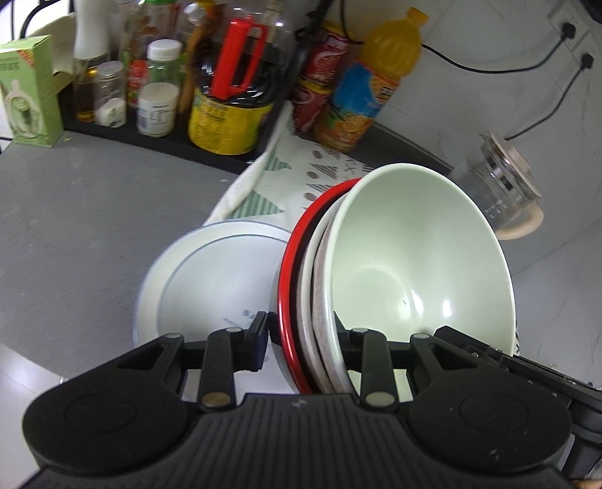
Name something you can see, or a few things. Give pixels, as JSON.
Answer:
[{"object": "white plate", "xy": [210, 278]}]

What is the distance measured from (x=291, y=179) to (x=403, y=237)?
0.228 meters

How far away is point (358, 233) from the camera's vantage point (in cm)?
16.7

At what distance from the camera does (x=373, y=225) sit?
169 millimetres

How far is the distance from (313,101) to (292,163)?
4.22 inches

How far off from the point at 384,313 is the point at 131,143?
1.170 ft

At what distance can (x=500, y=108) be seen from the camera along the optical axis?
0.387m

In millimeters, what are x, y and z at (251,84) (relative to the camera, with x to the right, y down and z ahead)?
(-50, -178, 261)

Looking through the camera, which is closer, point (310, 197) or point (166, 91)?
point (166, 91)

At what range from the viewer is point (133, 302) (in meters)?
0.231

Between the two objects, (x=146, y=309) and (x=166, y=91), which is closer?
(x=146, y=309)

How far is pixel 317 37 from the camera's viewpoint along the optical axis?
12.04 inches

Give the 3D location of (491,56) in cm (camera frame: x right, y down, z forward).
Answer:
(33.3, -33.4, 30.4)

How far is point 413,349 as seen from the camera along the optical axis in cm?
8.7

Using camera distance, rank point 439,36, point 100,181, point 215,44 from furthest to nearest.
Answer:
point 439,36, point 100,181, point 215,44

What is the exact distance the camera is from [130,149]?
11.96 inches

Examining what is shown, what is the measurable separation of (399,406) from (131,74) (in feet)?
1.354

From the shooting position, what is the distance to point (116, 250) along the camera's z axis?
0.802ft
